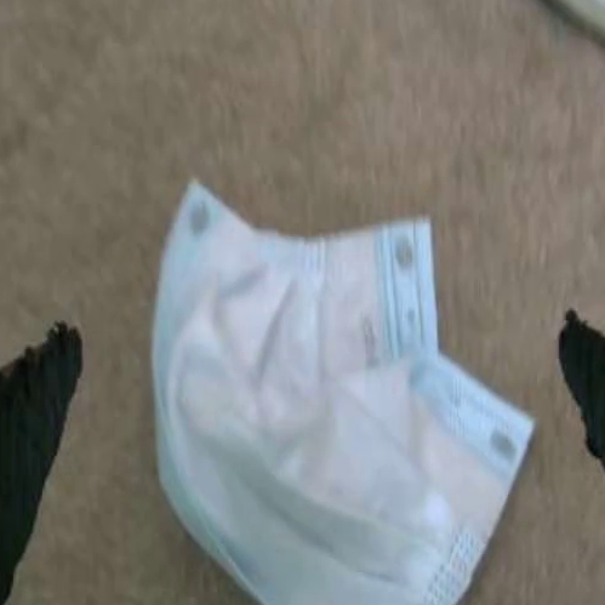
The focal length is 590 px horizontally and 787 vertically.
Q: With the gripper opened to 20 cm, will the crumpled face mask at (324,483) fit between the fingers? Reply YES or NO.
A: YES
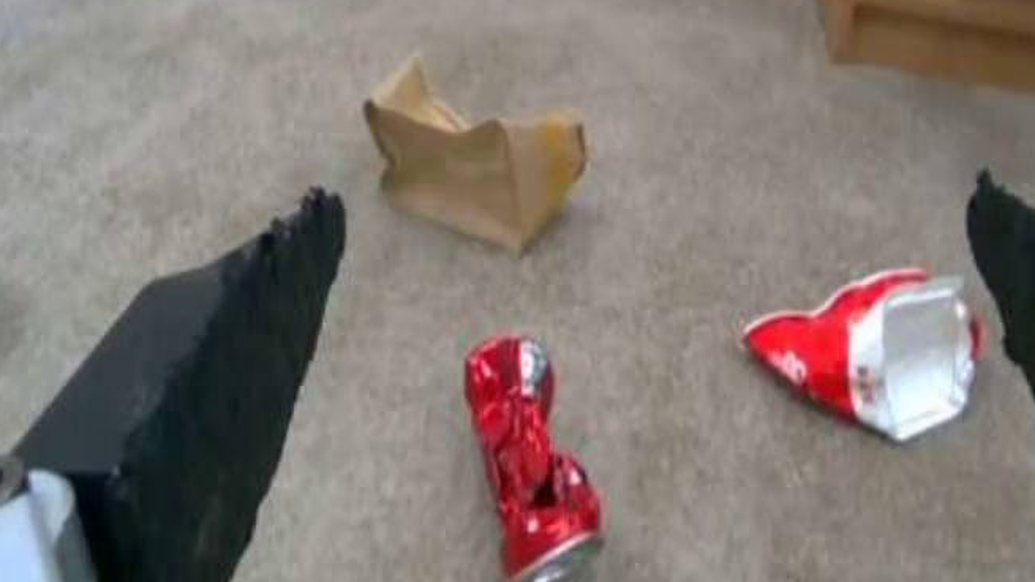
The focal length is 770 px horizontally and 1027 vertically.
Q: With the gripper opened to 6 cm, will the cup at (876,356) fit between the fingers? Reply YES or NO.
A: NO
